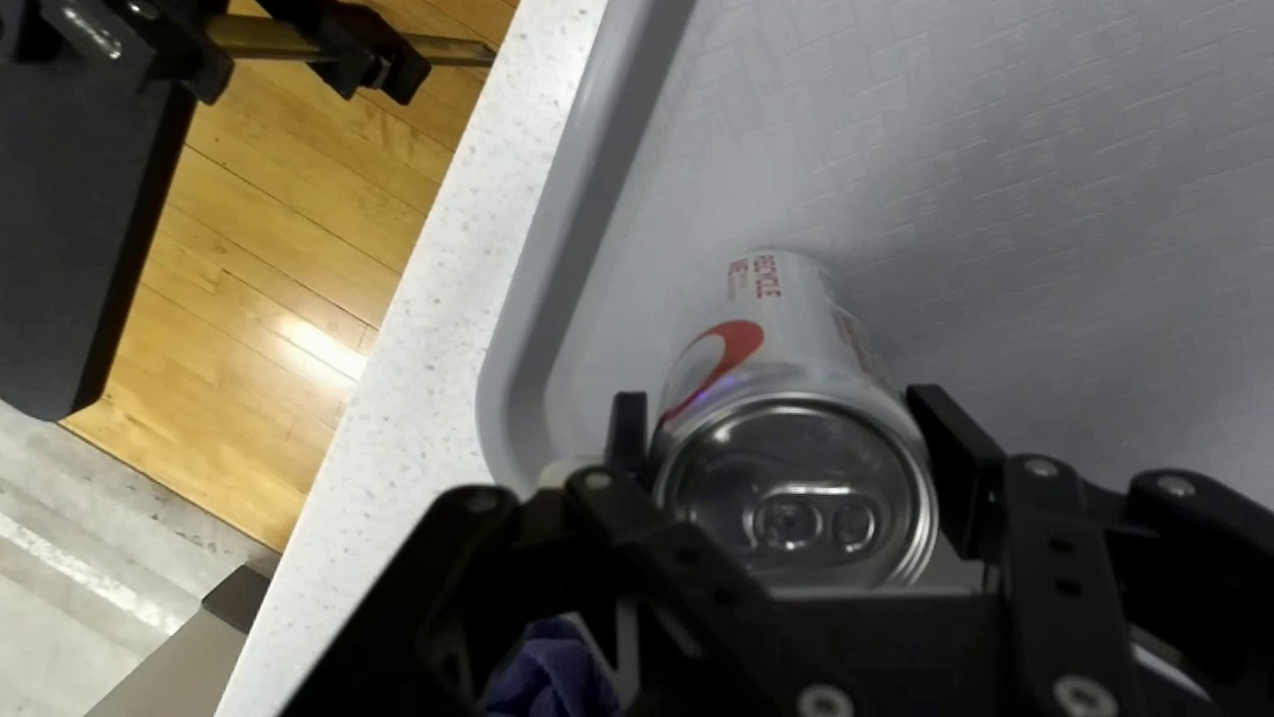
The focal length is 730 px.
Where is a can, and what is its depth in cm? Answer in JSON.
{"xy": [789, 441], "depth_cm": 14.2}
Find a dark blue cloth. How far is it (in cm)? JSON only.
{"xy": [550, 685], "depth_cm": 26.7}
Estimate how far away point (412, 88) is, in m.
0.322
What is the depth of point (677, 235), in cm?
23.2
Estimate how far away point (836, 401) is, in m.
0.138
